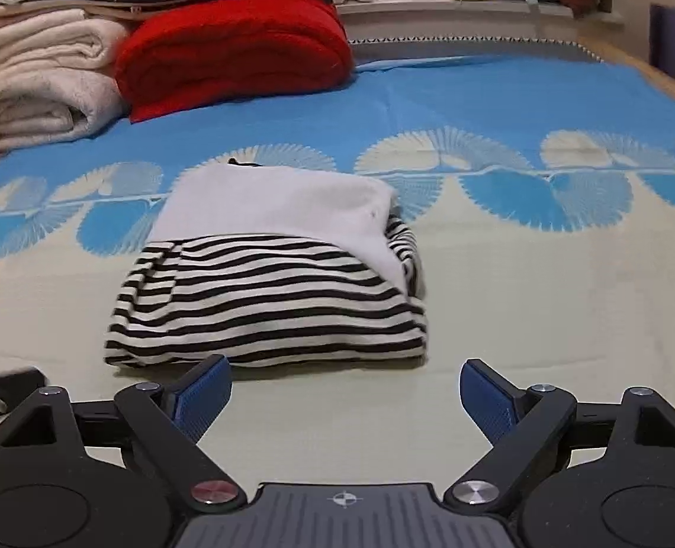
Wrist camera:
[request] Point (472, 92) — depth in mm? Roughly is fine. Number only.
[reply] 863
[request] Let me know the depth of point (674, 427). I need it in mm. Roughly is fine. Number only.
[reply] 65
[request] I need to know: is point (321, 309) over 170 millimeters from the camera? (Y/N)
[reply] Y
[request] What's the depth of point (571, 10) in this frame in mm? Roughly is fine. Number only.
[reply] 1141
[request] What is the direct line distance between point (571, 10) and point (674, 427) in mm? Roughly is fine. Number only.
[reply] 1586
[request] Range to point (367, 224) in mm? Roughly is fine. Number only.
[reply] 436
